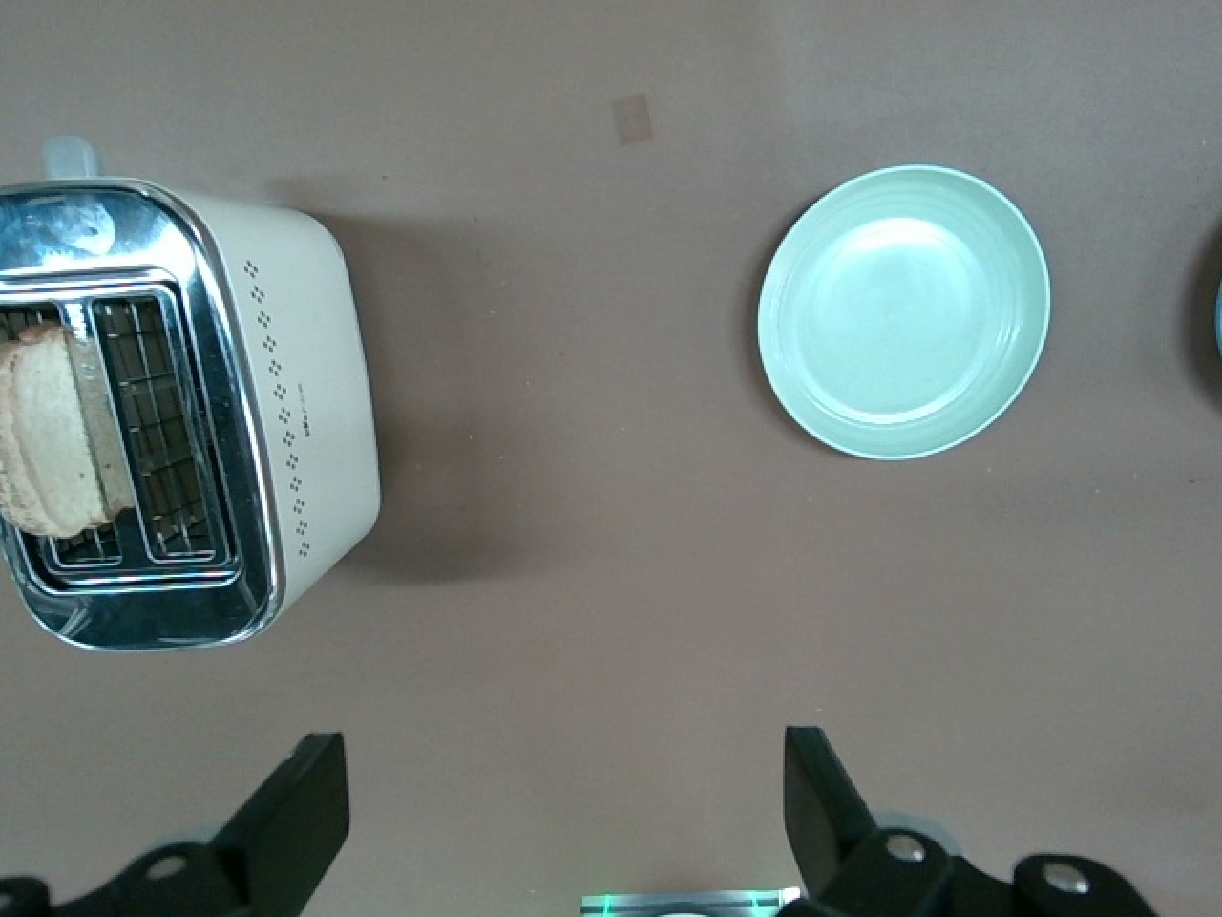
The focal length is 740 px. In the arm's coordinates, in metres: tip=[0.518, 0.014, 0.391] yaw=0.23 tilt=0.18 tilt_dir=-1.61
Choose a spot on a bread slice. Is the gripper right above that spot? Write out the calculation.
Bread slice: at (48, 434)
Going straight down, the gripper lands at: (628, 411)
Offset right in the image ~ -0.269 m
Offset up in the image ~ 0.032 m (as if seen from straight overhead; perspective puts the point's pixel below the landing spot)
Image right, in the arm's axes = (cos(yaw), sin(yaw)) = (cos(0.23), sin(0.23)) = (0.974, 0.228)
Image up, in the arm's axes = (-sin(yaw), cos(yaw)) = (-0.228, 0.974)
Move = offset right * image right + offset up * image up = -0.269 * (0.974, 0.228) + 0.032 * (-0.228, 0.974) = (-0.269, -0.030) m
Target = tip + move = (0.518, 0.014) + (-0.269, -0.030) = (0.249, -0.016) m
Length of the move = sqrt((-0.269)**2 + (-0.030)**2) = 0.271 m
Lined up (within 0.02 m)? 0.271 >= 0.02, so no
